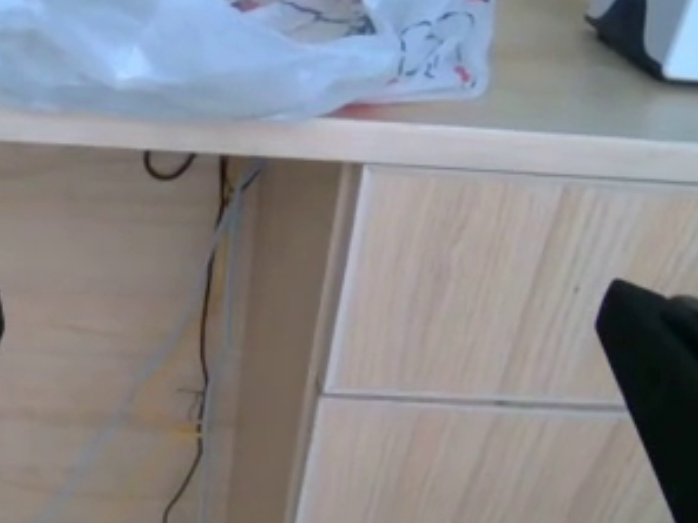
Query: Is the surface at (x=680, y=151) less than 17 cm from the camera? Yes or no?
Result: no
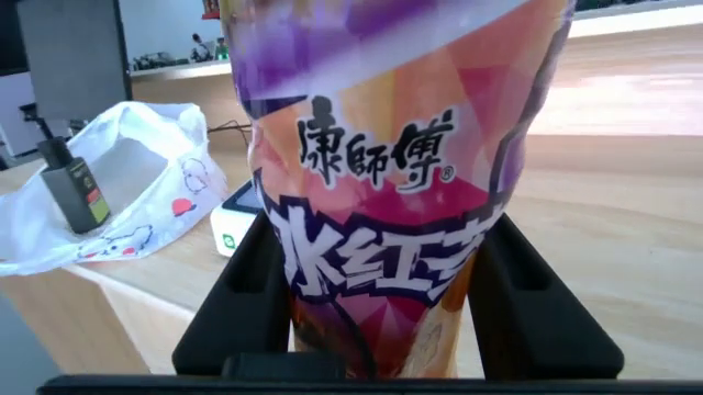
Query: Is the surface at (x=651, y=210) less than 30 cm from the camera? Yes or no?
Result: no
